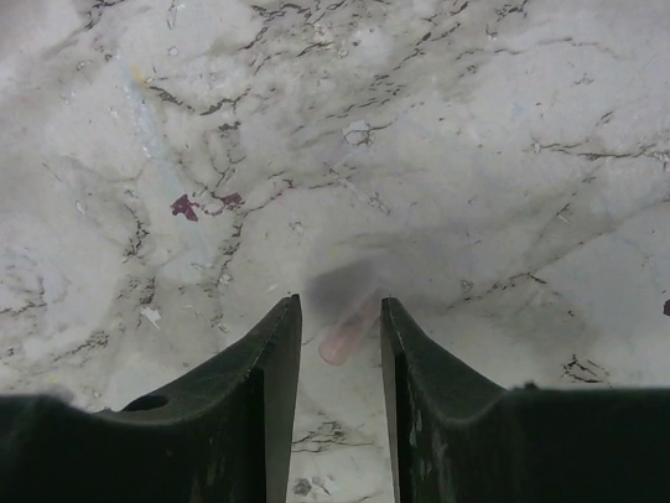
(1) Estimate the camera's range to the pink cap at pixel (x=349, y=325).
Solution: 0.162 meters
(2) Which would the camera see as farther away: the spot at pixel (x=668, y=126) or the spot at pixel (x=390, y=498)?
Solution: The spot at pixel (x=390, y=498)
(3) Out of the spot at pixel (x=341, y=244) and the spot at pixel (x=409, y=369), which one is the farther away?
Solution: The spot at pixel (x=341, y=244)
(4) Please report the distance between the lens and the spot at pixel (x=66, y=455).
Solution: 0.040 meters
(5) Quick one: depth of the spot at pixel (x=188, y=214)?
Solution: 0.159 meters
(6) depth of the spot at pixel (x=650, y=342)
Solution: 0.141 meters
